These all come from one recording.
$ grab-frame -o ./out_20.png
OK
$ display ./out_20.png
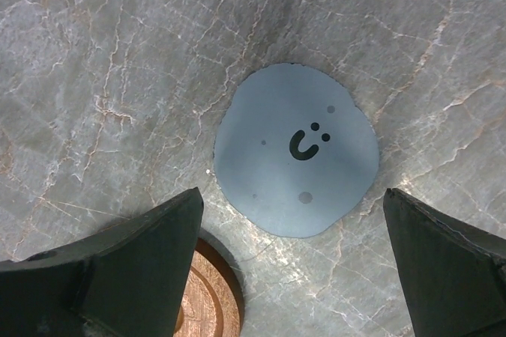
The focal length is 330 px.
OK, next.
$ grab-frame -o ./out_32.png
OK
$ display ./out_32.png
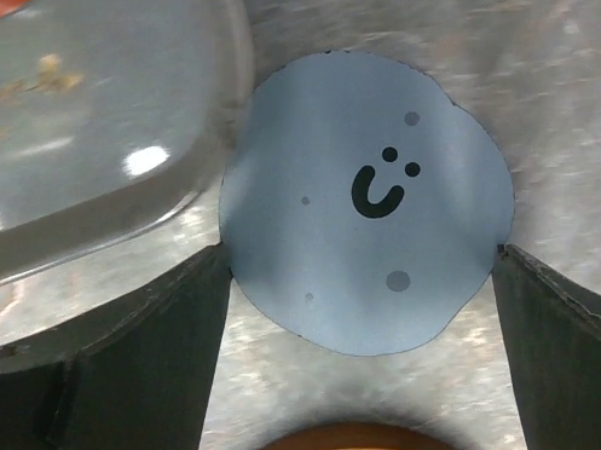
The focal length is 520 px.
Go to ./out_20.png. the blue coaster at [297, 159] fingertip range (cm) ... 2
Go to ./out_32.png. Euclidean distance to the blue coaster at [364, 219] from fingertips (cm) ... 1
